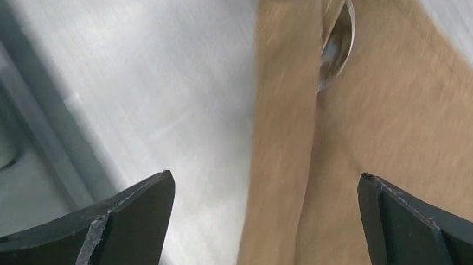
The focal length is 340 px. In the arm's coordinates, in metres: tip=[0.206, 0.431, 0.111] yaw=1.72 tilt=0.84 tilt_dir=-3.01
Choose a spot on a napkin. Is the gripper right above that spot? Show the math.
Napkin: at (284, 153)
Going straight down, the gripper lands at: (265, 165)
Gap right in the image ≈ 0.014 m
Gap up in the image ≈ 0.009 m
Image right, in the arm's axes = (cos(yaw), sin(yaw)) = (cos(1.72), sin(1.72)) = (-0.149, 0.989)
Image up, in the arm's axes = (-sin(yaw), cos(yaw)) = (-0.989, -0.149)
Move = gap right × image right + gap up × image up = 0.014 × (-0.149, 0.989) + 0.009 × (-0.989, -0.149) = (-0.011, 0.013) m
Goal = tip + move = (0.206, 0.431) + (-0.011, 0.013) = (0.195, 0.444) m
Length of the move = √((-0.011)² + 0.013²) = 0.017 m
Lined up (within 0.02 m)? 0.017 < 0.02, so yes
